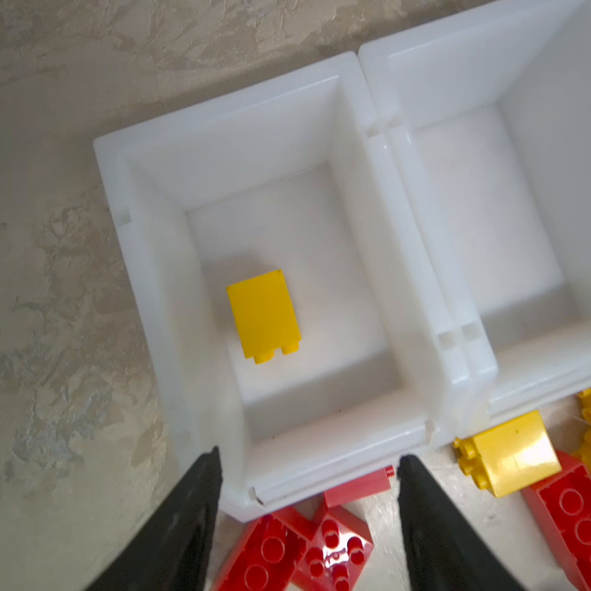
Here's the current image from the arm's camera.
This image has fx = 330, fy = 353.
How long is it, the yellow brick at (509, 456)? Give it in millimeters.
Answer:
The span of the yellow brick at (509, 456) along its longest direction is 48 millimeters.
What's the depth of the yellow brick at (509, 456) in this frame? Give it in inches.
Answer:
The distance between the lens and the yellow brick at (509, 456) is 6.9 inches.
